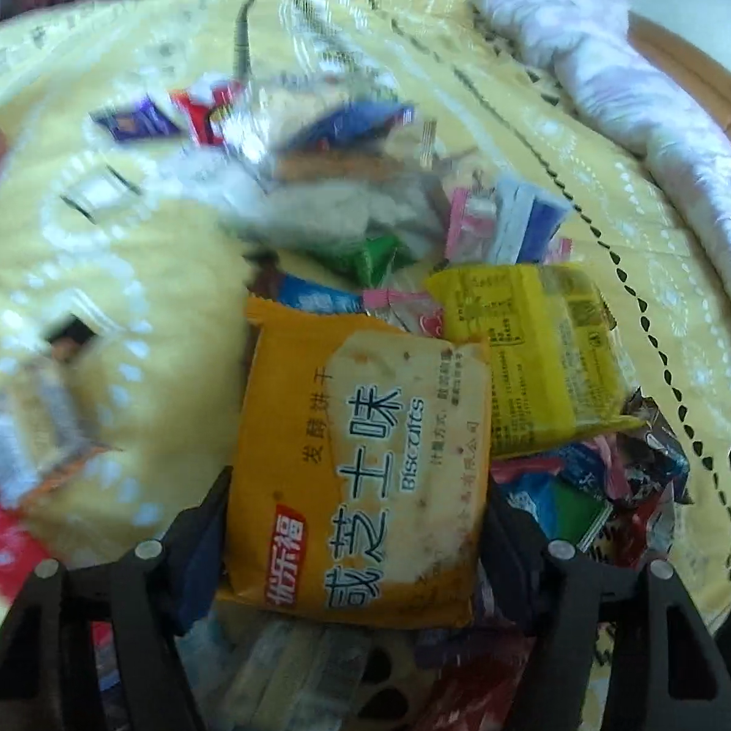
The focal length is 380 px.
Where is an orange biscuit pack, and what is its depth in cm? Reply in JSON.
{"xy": [359, 475], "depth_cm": 9.2}
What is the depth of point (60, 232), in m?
0.137
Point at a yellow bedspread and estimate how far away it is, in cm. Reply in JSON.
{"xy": [159, 274], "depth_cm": 14.7}
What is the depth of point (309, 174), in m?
0.166
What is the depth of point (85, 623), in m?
0.056
